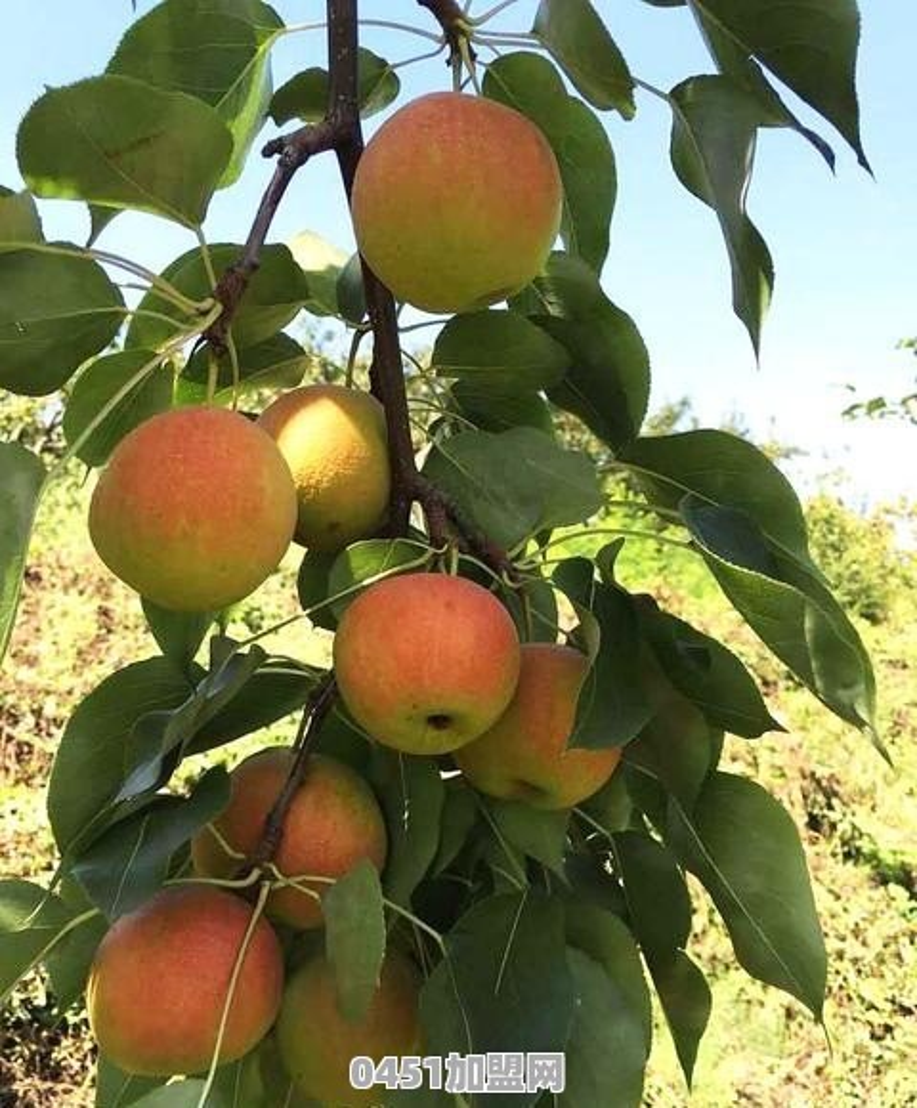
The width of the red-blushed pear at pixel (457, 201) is 7.1 cm.
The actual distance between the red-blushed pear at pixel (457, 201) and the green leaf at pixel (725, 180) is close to 8.5 cm.
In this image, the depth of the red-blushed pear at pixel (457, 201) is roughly 60.5 cm.
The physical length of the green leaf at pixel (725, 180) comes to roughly 9.0 cm.
